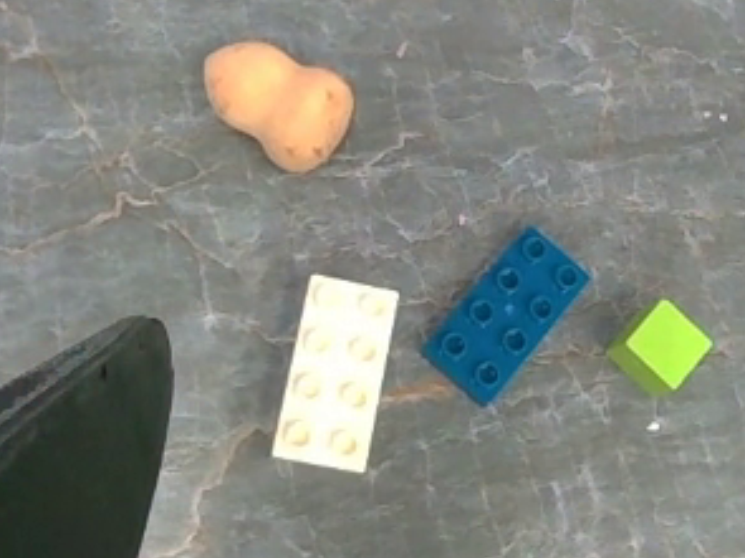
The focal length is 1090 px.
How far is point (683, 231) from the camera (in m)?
0.438
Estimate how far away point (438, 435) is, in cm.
39.4
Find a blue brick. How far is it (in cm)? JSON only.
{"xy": [511, 306], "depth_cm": 40.3}
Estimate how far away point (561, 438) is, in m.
0.404
